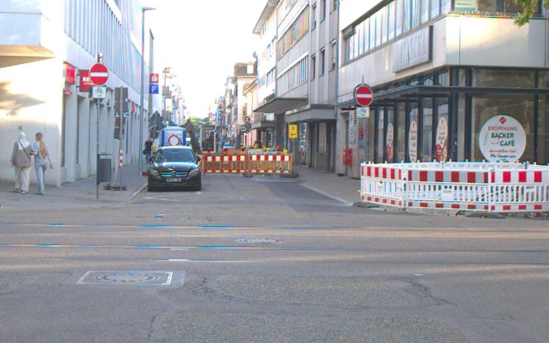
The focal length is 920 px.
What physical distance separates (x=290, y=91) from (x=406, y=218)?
5024 centimetres

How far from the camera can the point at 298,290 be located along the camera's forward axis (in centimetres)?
1017

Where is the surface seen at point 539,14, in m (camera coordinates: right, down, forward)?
(7.65, -4.32, 26.58)

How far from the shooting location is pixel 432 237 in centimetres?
1624

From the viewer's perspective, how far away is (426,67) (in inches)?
1121

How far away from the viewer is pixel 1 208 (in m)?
21.4

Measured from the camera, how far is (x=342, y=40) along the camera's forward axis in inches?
1771

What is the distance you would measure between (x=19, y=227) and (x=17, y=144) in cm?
1197

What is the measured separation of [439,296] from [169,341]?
3.59 meters

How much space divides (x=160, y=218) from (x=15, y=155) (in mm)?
6776

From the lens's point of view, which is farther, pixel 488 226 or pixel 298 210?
pixel 298 210

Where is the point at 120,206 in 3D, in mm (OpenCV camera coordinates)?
(-4017, 871, 23951)

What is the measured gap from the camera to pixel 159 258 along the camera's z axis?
1285 cm

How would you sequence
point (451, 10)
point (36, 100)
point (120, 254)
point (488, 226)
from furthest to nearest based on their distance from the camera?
point (36, 100), point (451, 10), point (488, 226), point (120, 254)

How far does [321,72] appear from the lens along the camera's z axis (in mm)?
53546

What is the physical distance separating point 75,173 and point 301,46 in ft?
111

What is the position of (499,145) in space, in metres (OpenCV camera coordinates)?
(6.53, -0.72, 26.84)

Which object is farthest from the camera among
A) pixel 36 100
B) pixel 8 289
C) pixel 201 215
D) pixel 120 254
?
pixel 36 100

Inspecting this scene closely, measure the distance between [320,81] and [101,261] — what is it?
4182 cm

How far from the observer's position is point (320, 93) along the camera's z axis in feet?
175

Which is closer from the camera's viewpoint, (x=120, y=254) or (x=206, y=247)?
(x=120, y=254)

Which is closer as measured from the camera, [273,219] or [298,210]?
[273,219]

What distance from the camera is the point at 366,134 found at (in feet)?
131
